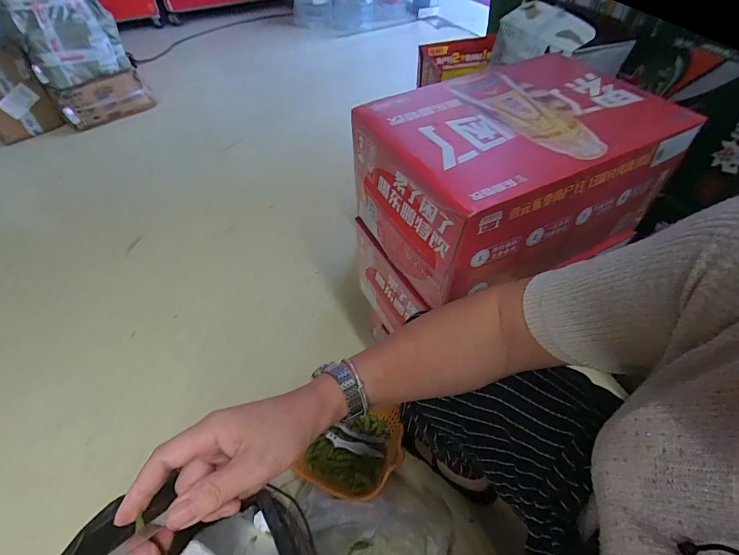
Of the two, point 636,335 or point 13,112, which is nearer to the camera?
point 636,335

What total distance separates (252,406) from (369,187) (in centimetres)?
37.1

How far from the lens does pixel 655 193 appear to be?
55.2 cm

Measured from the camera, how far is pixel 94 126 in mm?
1618

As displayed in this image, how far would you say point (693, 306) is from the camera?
230 mm

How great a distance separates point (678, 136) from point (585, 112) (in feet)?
0.367

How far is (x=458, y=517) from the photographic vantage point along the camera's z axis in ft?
2.321

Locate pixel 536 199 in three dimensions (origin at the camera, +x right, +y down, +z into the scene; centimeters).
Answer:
(18.5, -8.6, 42.1)

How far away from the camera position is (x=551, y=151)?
0.458 metres

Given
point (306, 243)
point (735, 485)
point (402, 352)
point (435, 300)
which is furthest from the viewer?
point (306, 243)

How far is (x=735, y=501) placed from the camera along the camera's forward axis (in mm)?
204

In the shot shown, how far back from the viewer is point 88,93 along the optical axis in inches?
60.40

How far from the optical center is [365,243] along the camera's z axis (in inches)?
26.29

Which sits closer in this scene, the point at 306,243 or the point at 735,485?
the point at 735,485

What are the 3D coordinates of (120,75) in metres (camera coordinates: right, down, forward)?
(-1.015, -0.822, 1.550)

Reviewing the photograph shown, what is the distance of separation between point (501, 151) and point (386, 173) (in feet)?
0.476

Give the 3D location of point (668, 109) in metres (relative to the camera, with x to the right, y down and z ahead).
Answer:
(0.393, -0.220, 0.499)

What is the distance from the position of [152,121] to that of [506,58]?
148.9cm

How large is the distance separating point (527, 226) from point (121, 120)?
181.7 cm

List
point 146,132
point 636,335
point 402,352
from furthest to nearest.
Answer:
point 146,132
point 402,352
point 636,335

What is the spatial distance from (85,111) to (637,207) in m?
1.950

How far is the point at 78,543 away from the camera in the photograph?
41.9 centimetres
